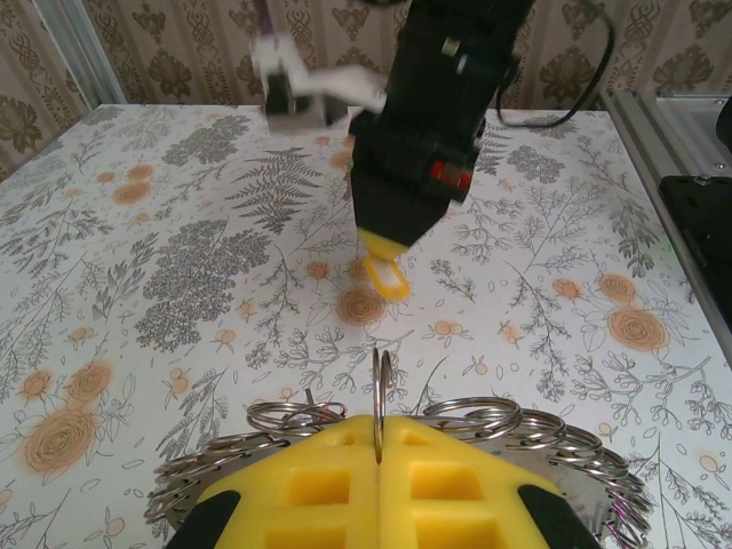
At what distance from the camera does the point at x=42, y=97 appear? 605 millimetres
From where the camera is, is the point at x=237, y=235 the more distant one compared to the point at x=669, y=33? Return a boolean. False
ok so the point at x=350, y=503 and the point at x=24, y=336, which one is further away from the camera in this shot The point at x=24, y=336
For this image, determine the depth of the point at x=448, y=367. 307 millimetres
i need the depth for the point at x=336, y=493 73 millimetres
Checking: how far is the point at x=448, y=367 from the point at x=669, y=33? 518 millimetres
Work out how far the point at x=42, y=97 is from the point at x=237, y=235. 424 millimetres
